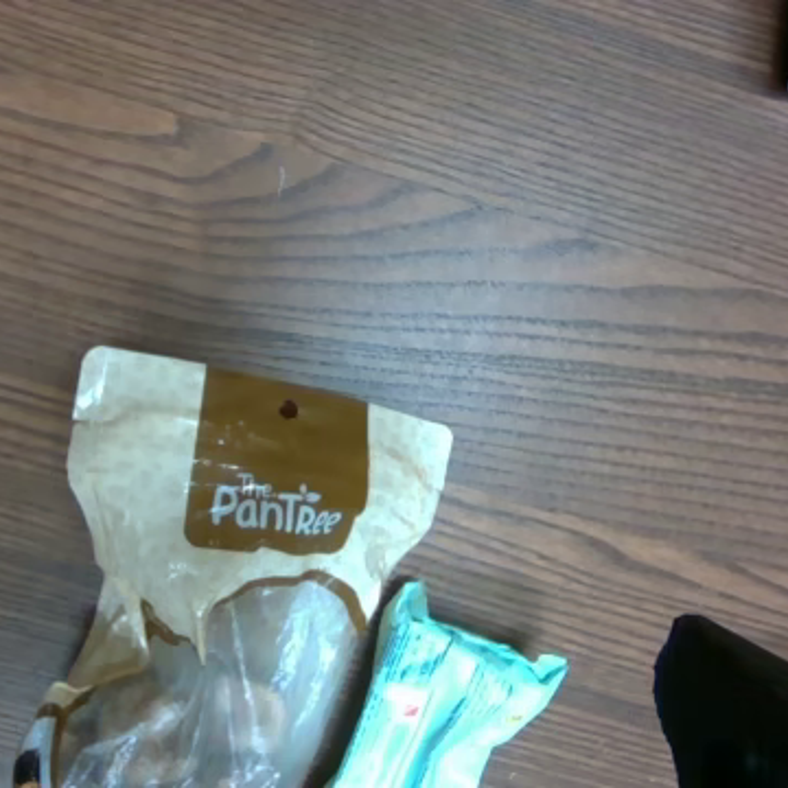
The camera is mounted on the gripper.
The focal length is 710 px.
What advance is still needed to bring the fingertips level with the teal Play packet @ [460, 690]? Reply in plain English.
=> The remaining forward travel before the fingers are even with the teal Play packet @ [460, 690] is 5.0 in.
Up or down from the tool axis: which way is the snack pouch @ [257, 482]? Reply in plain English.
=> In the tool frame, pointing straight at the snack pouch @ [257, 482] requires the gripper to move down.
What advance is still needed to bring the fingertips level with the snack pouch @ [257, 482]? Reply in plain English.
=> The remaining forward travel before the fingers are even with the snack pouch @ [257, 482] is 5.6 in.
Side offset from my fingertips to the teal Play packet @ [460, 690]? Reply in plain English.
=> I need to move sideways to line up with the teal Play packet @ [460, 690], and the move is 2.3 in to the right.
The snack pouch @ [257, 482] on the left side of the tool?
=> yes
